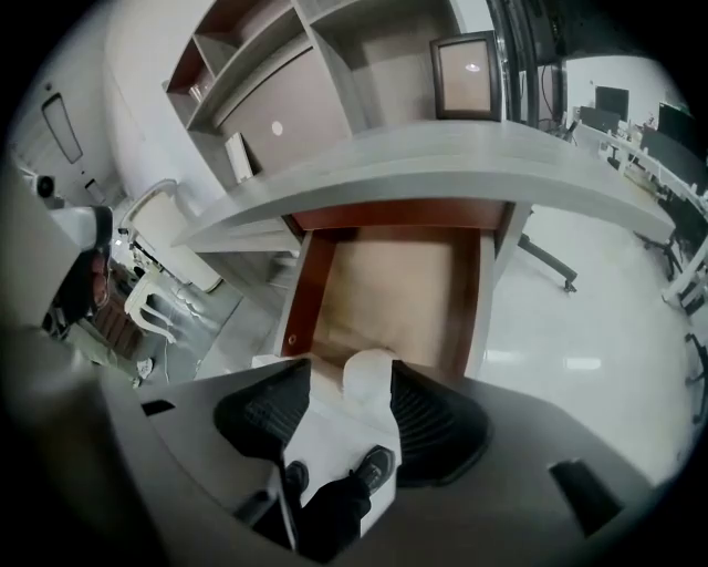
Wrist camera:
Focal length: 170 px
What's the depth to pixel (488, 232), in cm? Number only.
11.5
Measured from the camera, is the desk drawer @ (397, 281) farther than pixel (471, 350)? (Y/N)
Y
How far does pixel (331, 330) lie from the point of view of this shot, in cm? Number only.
21.1
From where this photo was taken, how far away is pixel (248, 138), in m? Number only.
0.469
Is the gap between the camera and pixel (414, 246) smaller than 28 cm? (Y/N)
Y
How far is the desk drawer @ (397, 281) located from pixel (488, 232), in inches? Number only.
4.2
